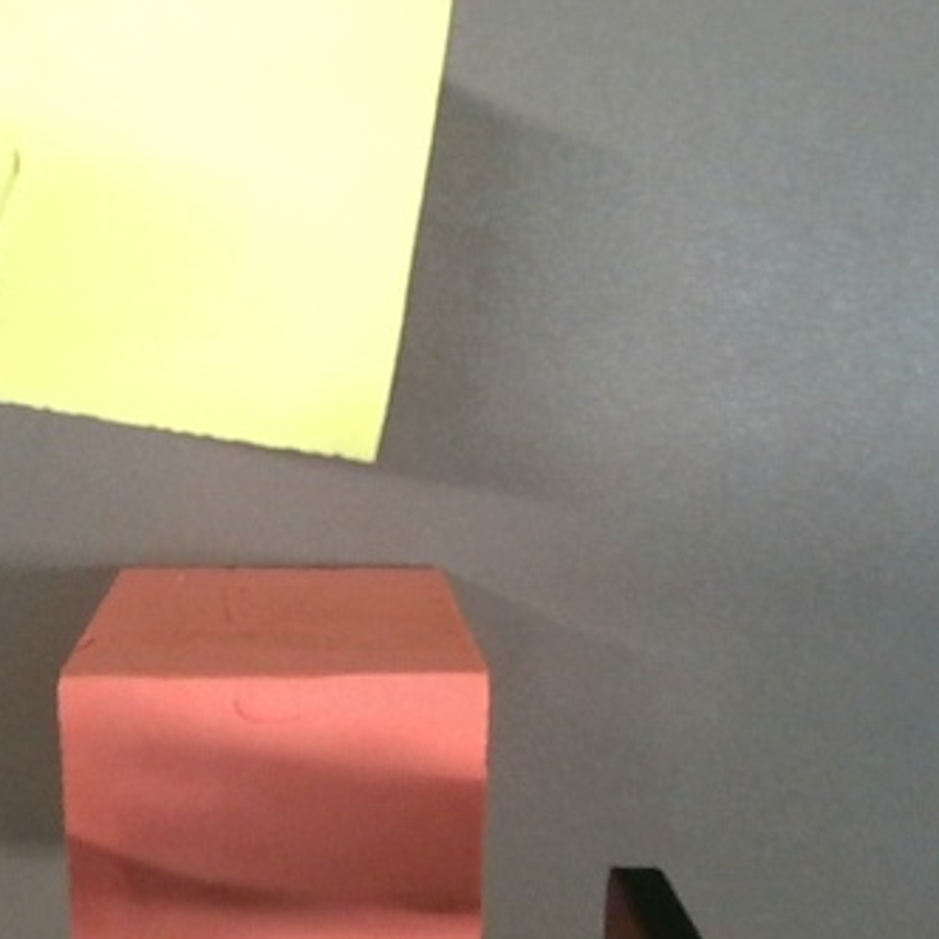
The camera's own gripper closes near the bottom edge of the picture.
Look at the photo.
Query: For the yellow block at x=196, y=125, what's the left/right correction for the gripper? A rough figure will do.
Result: Left: 1cm.
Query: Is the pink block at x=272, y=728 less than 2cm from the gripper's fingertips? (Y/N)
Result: N.
